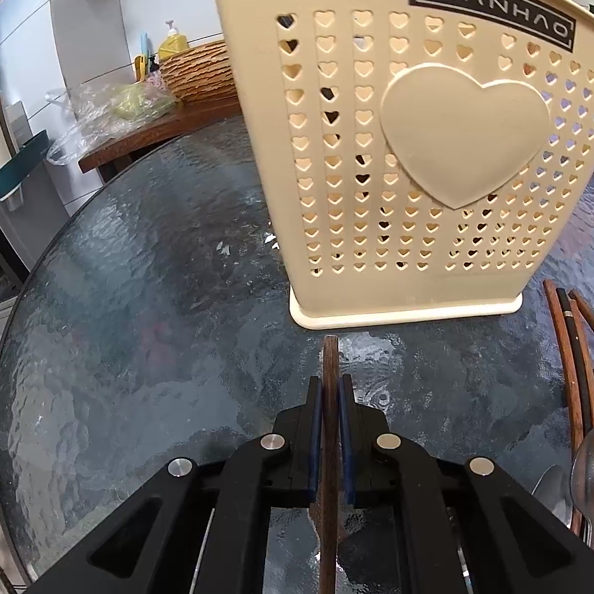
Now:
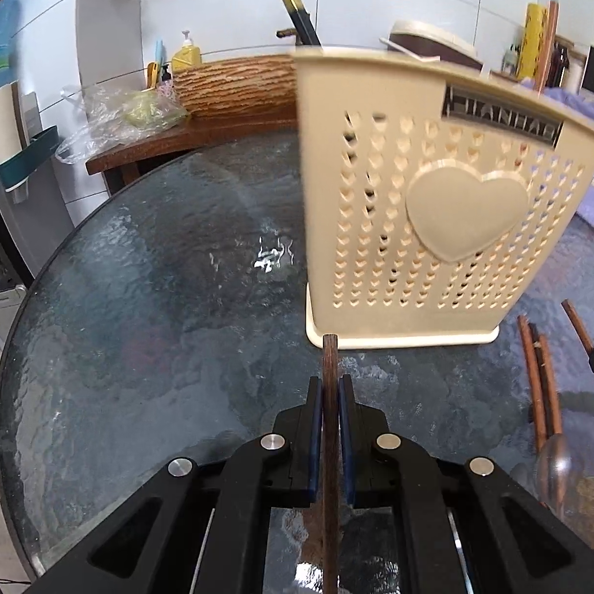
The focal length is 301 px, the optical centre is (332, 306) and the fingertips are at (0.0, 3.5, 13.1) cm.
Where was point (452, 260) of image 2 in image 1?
[458, 204]
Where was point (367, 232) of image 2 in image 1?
[335, 171]
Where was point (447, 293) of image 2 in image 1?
[456, 251]
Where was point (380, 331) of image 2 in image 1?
[377, 304]
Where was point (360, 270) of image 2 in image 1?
[338, 225]
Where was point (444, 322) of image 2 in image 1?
[456, 288]
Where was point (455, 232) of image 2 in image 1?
[457, 164]
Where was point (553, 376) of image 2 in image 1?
[588, 352]
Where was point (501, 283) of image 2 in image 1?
[524, 236]
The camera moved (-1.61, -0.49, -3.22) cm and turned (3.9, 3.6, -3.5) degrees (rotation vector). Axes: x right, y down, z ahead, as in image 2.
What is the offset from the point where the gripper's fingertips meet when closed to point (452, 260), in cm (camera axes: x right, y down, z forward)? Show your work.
In image 1: (458, 204)
Lens distortion: too large to triangulate
Estimated depth ≈ 13.0 cm
Right of the camera ≈ 5.6 cm
Down from the camera ≈ -2.2 cm
Offset = (right, down, depth) − fingertips = (5.6, -2.2, 13.0) − (0.0, 3.5, 13.1) = (5.6, -5.7, -0.1) cm
Is that point where the fingertips would close? no
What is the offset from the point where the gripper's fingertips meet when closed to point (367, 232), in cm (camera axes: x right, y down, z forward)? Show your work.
In image 1: (335, 171)
Lens distortion: small
With the camera's turn undone = (335, 171) rotated by (-3.9, -3.6, 3.5) degrees = (324, 195)
Disparity in x = 324 − 367 = -43 px
Pixels from centre = 324 − 332 = -8 px
Depth = (focal length × move right − pixels from centre × move ahead) / disparity = (301 × (-1.61) − (-8) × (-3.22)) / (-43) = (-484.61 − 25.76) / (-43) = -510.37 / (-43) = 11.9 cm
Right of the camera = (x − centre x) × depth / focal length = (367 − 332) × 11.9 / 301 = 1.4 cm
Down from the camera = (y − centre y) × depth / focal length = (232 − 306) × 11.9 / 301 = -2.9 cm
Offset = (right, down, depth) − fingertips = (1.4, -2.9, 11.9) − (0.0, 3.5, 13.1) = (1.4, -6.4, -1.2) cm
Is that point where the fingertips would close? no
